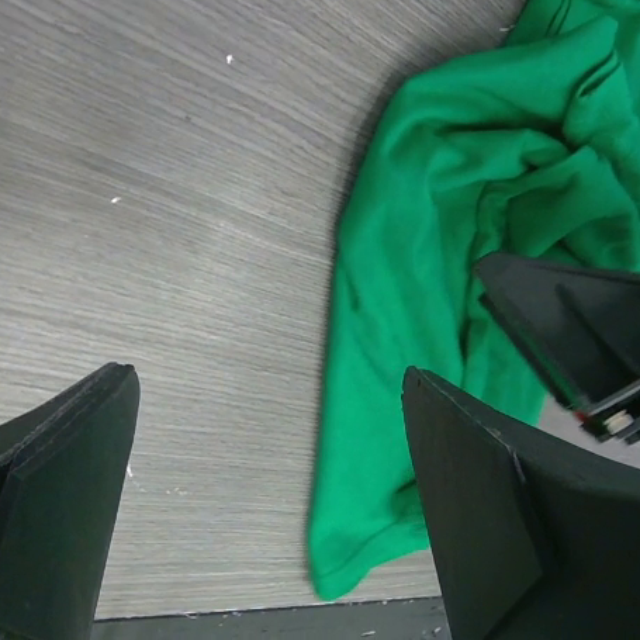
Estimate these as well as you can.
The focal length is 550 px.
1. you're the gripper. is the green cloth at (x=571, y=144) less than 110 millimetres from your fingertips?
no
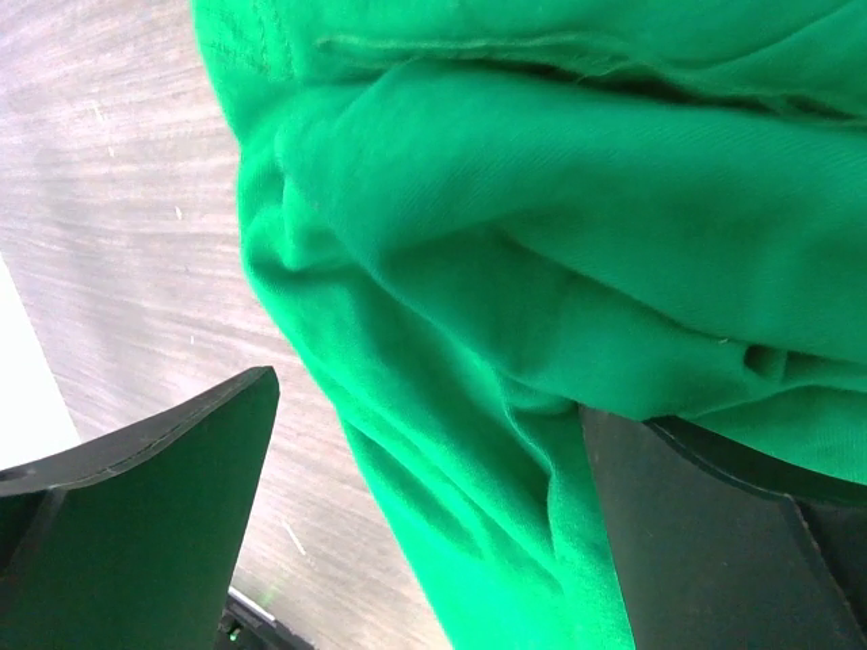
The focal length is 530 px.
2. you're the gripper. is the green cloth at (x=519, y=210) less than 130 millimetres from your fingertips?
yes
